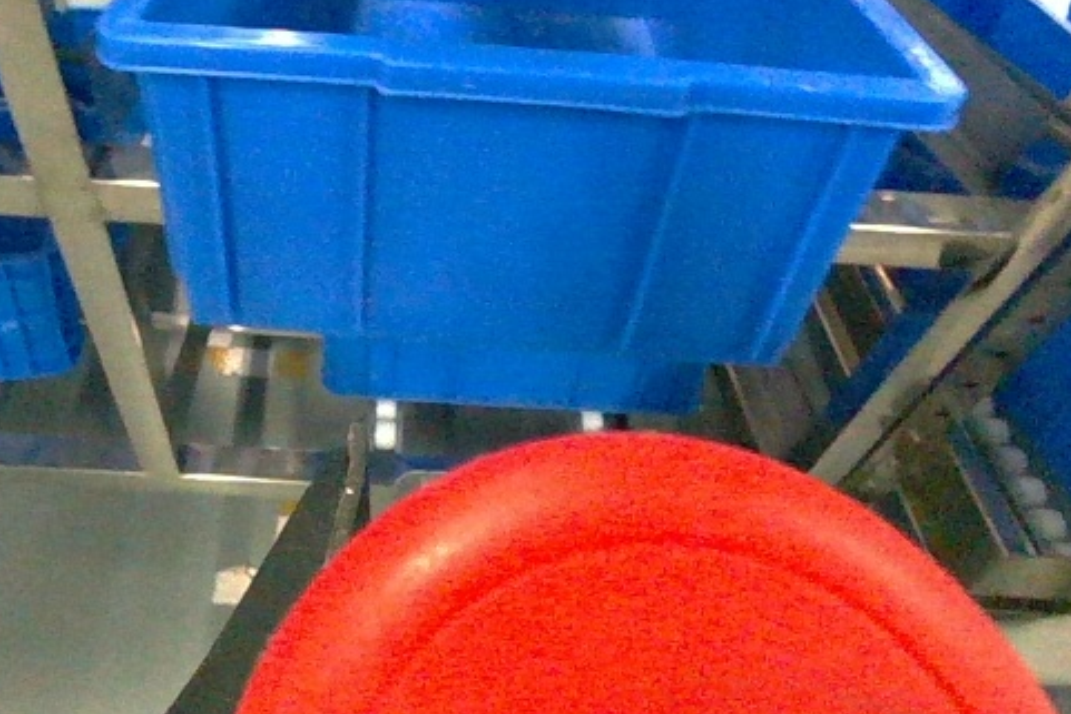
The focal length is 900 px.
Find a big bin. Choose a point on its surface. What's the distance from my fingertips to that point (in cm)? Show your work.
Where the fingertips would meet: at (487, 483), depth ≈ 10.0 cm
Big bin: at (517, 107), depth ≈ 36.5 cm
Forward = object depth - fingertip depth = 36.5 - 10.0 = 26.5 cm
Right of the fingertips ≈ 3.5 cm
Down from the fingertips ≈ -9.4 cm
Straight-line distance = √(forward² + right² + down²) = √(26.5² + 3.5² + (-9.4)²) = 28.3 cm
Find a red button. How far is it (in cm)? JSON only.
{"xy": [662, 630], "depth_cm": 8.2}
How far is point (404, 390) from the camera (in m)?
0.99
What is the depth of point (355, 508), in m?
0.08
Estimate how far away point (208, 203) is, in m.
0.41
